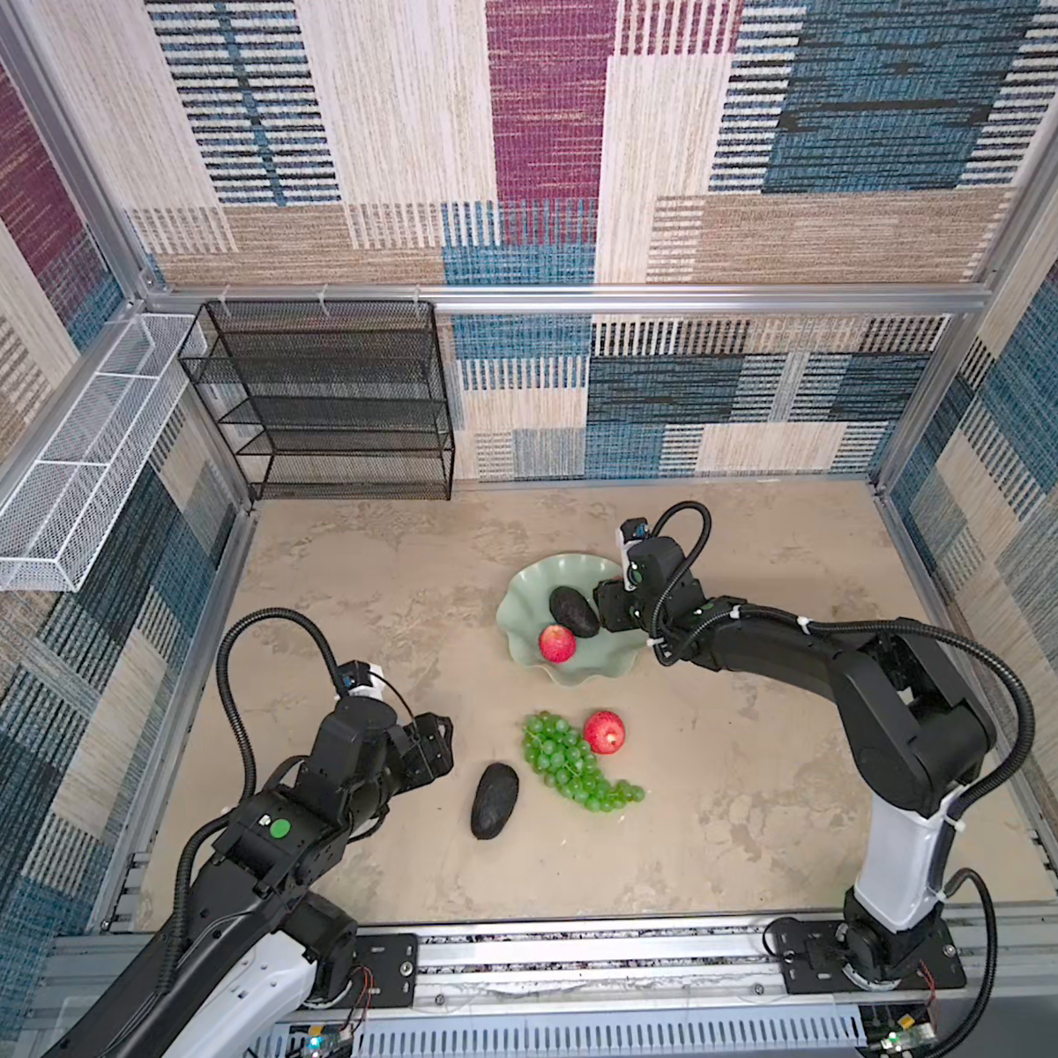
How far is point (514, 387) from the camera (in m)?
1.12
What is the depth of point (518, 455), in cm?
122.9
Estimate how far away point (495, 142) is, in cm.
81.1
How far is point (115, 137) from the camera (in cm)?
80.7
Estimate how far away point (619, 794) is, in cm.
85.4
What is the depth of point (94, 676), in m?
0.85
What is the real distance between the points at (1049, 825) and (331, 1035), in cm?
93.4
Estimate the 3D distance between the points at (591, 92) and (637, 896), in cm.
94.6
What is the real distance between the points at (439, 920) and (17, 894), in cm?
45.8
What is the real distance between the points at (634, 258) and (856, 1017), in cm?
96.5
